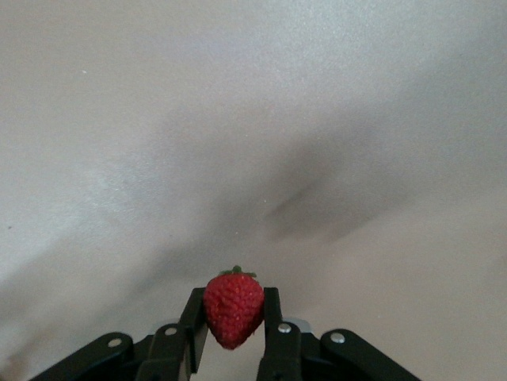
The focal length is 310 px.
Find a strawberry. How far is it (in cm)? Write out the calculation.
Pixel: (233, 299)
Opposite edges: (218, 276), (250, 334)
Span in pixels = sqrt((250 - 218)^2 + (334 - 276)^2) = 66 px
Actual span ≈ 3.0 cm
Depth = focal length * actual span / span in pixels = 310 * 3.0 / 66 = 14.1 cm
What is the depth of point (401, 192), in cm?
19.8
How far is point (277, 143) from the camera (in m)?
0.192
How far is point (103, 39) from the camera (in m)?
0.179
